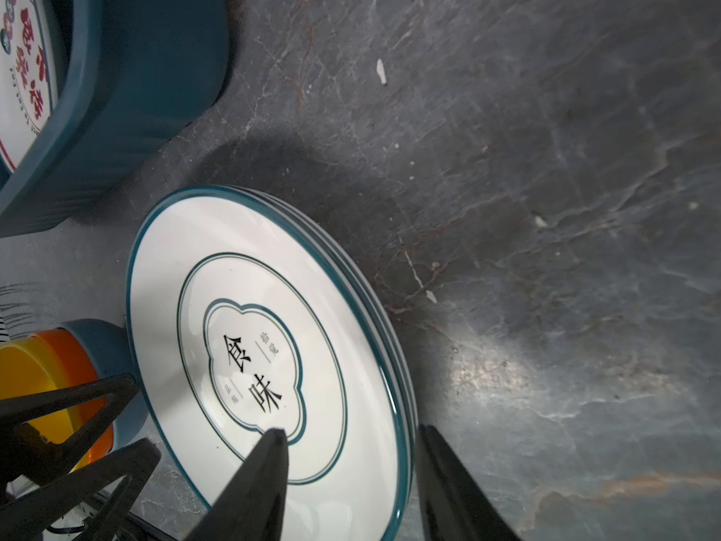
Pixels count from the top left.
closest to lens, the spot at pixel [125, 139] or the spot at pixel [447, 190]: The spot at pixel [447, 190]
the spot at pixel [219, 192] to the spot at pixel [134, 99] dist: 5.0 cm
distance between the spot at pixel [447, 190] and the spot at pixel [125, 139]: 16.3 cm
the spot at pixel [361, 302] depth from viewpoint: 11.0 cm
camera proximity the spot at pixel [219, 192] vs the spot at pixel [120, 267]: The spot at pixel [219, 192]
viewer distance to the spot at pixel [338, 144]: 13.8 cm
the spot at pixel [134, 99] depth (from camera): 12.4 cm
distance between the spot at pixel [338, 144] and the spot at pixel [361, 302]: 7.2 cm
